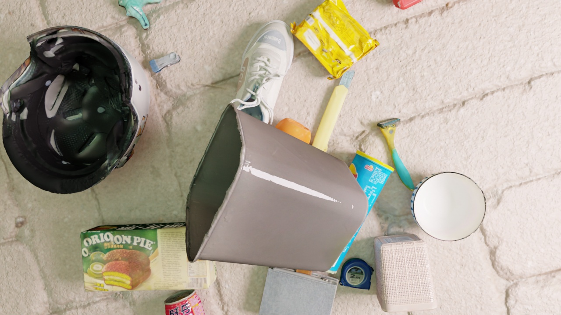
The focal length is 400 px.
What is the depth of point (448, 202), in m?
0.657
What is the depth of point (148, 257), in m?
0.718
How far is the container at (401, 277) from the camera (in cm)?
69.4
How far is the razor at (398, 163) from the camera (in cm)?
71.2
